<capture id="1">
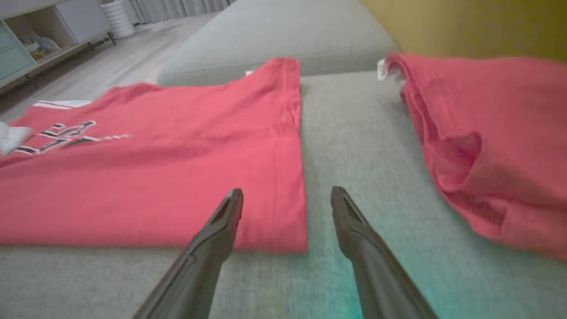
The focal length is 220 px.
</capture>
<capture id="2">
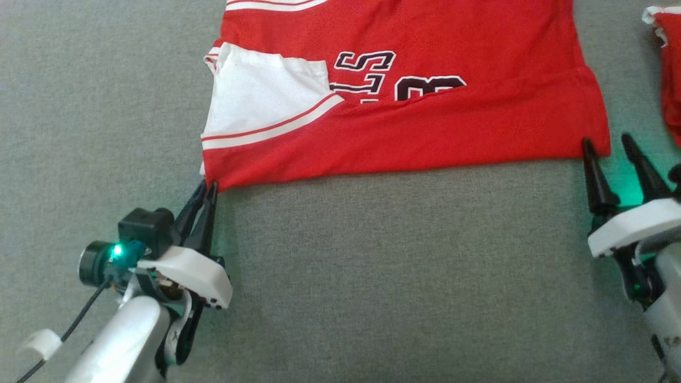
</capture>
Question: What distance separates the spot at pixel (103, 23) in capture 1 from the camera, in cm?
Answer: 215.3

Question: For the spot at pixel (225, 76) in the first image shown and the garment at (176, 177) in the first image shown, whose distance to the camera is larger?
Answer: spot at pixel (225, 76) in the first image shown

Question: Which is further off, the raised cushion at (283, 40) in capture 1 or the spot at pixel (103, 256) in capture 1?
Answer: raised cushion at (283, 40) in capture 1

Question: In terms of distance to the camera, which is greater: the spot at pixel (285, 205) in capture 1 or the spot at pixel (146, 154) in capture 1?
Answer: spot at pixel (146, 154) in capture 1

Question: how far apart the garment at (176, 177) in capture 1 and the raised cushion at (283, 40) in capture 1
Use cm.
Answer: 42.8

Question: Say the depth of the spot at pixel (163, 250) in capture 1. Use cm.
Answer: 11.6

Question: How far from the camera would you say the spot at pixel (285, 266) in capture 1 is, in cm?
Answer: 10.5

